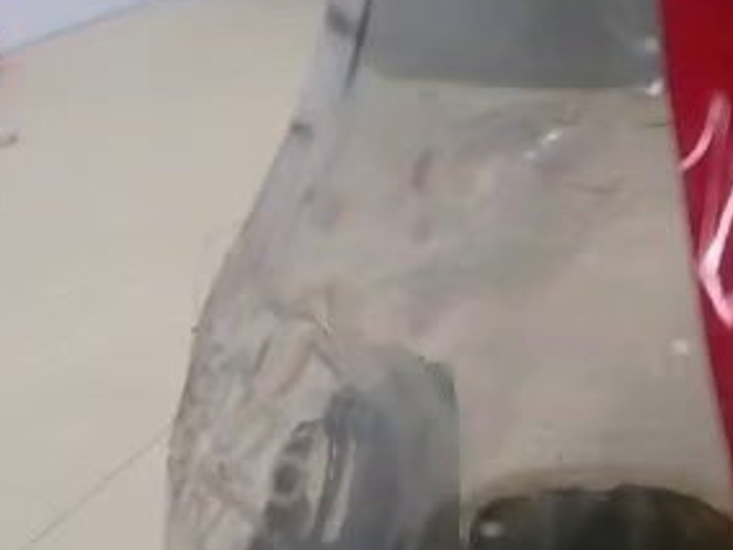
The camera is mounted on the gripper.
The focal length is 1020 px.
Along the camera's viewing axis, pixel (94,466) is 30.4 centimetres out.
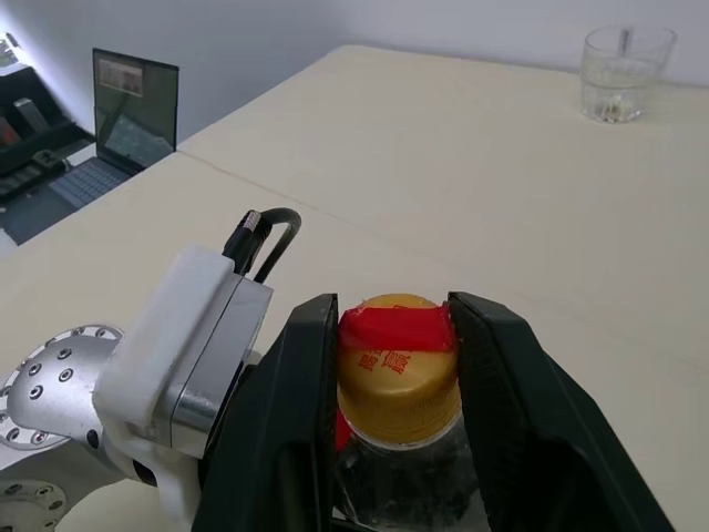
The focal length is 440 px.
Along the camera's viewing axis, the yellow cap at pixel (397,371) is 8.9 centimetres out.
